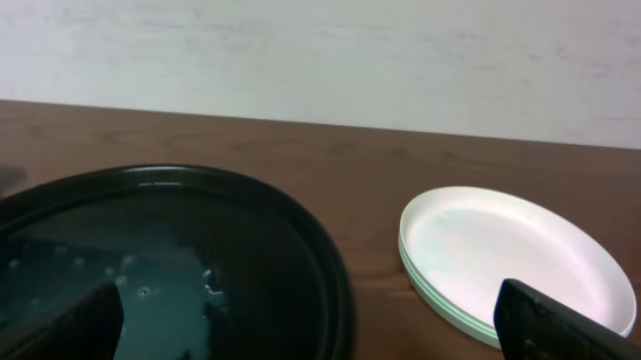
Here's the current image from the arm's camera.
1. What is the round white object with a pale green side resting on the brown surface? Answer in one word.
Plate
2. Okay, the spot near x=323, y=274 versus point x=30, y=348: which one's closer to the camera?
point x=30, y=348
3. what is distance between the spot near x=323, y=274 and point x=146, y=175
24.0 cm
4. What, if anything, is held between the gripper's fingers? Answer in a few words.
Nothing; the gripper is empty
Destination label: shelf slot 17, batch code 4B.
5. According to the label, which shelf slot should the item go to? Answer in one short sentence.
It should go to shelf slot 17.
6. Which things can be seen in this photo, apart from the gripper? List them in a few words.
Black pan-like object, white plate, wooden table, pale wall
